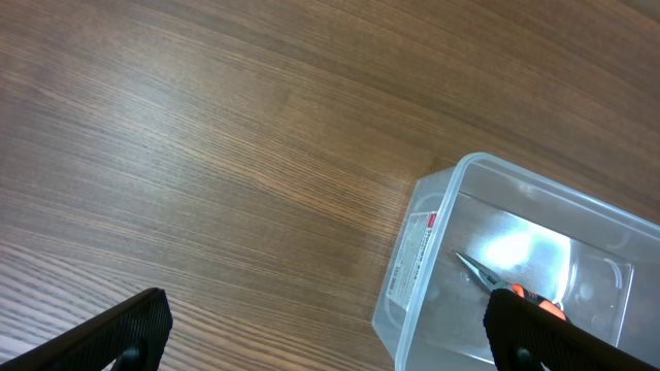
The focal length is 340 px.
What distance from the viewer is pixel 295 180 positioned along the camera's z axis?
0.326m

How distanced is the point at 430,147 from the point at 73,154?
33.8 cm

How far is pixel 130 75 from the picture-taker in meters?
0.305

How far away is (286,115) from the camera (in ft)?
1.078

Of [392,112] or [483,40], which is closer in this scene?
[392,112]

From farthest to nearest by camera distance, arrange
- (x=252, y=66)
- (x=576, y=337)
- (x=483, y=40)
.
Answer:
(x=483, y=40), (x=252, y=66), (x=576, y=337)

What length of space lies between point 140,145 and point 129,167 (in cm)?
2.2

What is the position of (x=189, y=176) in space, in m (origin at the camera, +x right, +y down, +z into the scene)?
(-0.130, -0.009, 0.309)

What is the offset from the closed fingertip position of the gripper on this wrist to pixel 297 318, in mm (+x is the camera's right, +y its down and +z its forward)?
(-30, 92, 223)

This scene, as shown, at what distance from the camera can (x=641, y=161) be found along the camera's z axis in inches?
15.92

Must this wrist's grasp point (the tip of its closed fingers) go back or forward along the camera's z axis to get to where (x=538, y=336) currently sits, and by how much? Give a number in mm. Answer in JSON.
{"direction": "back", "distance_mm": 22}

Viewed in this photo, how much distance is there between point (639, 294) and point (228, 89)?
1.698 ft

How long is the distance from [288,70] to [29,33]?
228 mm

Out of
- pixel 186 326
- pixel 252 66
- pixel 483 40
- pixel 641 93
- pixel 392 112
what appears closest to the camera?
pixel 186 326

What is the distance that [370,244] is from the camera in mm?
335

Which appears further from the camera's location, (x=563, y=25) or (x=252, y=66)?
(x=563, y=25)

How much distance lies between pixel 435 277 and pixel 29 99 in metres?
0.413

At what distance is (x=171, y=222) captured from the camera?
0.995 feet

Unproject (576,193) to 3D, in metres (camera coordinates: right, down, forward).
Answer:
(0.198, 0.005, 0.267)

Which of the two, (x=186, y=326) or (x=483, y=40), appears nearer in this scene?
(x=186, y=326)

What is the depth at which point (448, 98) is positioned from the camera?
36.2 cm

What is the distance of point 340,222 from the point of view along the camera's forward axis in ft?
1.087

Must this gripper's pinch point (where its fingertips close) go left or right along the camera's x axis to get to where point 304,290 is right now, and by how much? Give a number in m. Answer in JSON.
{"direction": "left", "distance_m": 0.024}

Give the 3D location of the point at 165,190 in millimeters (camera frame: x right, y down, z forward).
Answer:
(-150, 3, 304)

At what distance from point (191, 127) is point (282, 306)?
7.43 inches

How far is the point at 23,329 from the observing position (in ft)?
0.910

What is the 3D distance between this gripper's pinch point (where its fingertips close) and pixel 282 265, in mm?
231
